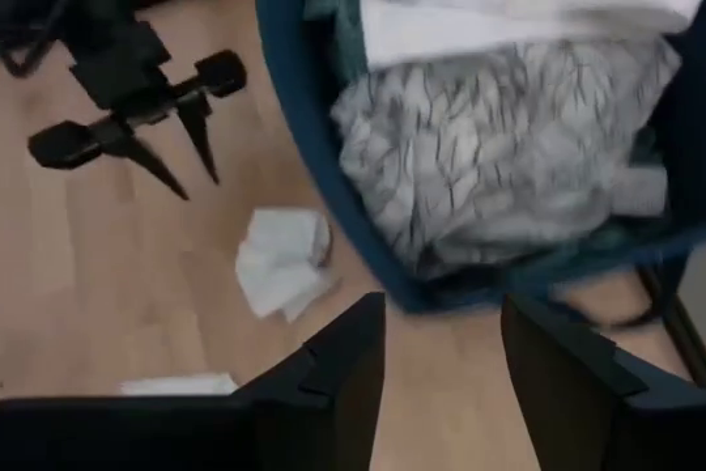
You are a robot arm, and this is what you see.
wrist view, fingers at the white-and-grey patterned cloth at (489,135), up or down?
Up.
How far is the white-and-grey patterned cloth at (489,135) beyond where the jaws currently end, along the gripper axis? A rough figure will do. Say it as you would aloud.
Eight inches.
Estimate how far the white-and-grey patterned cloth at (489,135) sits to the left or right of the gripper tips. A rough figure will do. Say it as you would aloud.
Two inches to the right.
